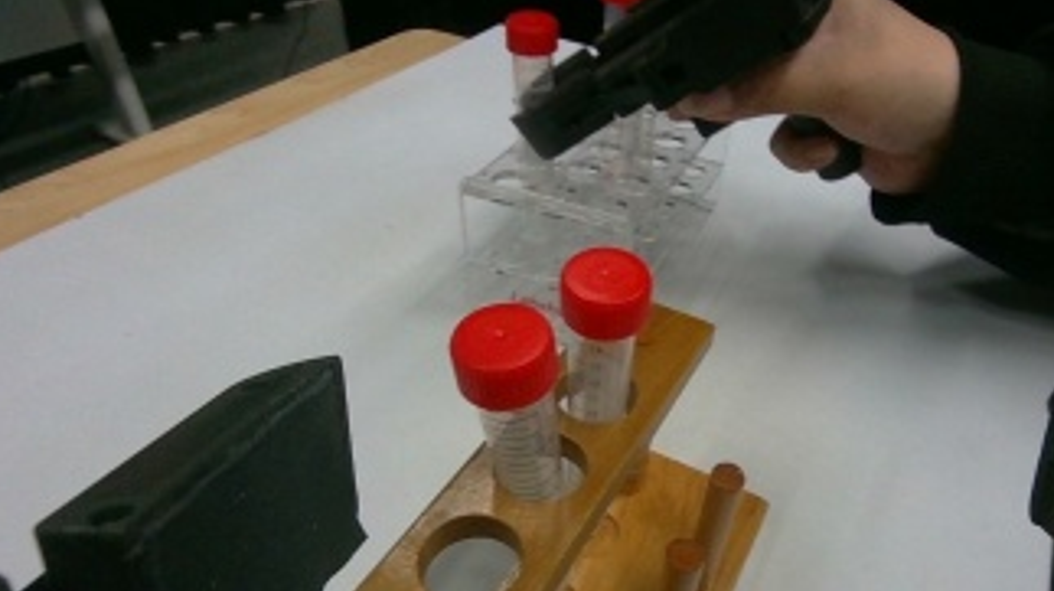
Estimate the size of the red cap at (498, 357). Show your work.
Real span ≈ 2.0 cm
Edge pixels: (451, 357), (556, 357)
Span in the image = 556 − 451 = 105 px
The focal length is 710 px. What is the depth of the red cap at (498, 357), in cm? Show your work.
Distance from the camera = focal length × real span / span in the image = 710 × 2.0 / 105 = 13.5 cm
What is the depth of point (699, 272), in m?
0.389
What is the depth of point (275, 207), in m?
0.407
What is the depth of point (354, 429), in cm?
29.0
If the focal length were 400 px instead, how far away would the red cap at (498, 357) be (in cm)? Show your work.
Distance from the camera = focal length × real span / span in the image = 400 × 2.0 / 105 = 7.6 cm
